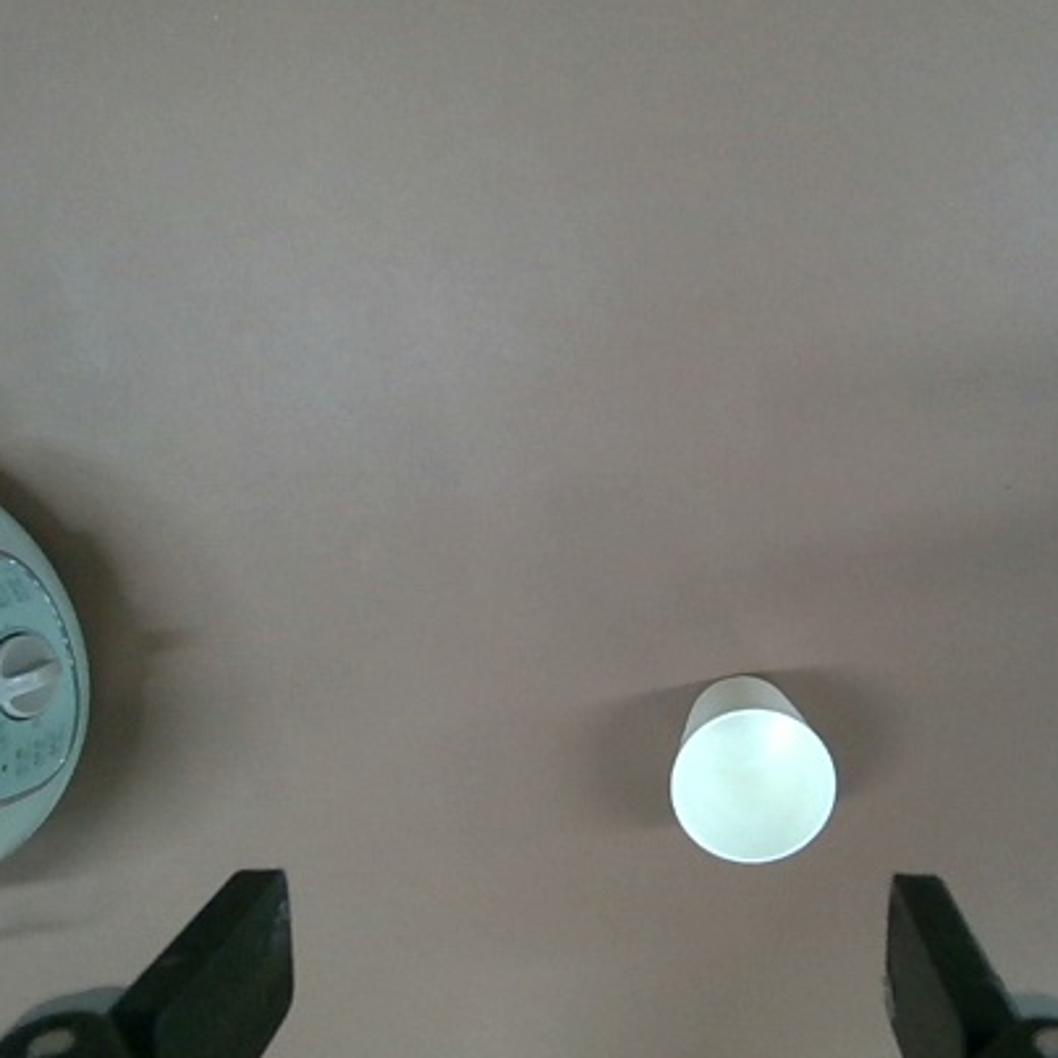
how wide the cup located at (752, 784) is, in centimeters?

For the cup located at (752, 784), the width is 8 centimeters.

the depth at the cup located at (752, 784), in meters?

The cup located at (752, 784) lies at roughly 0.47 meters from the camera.

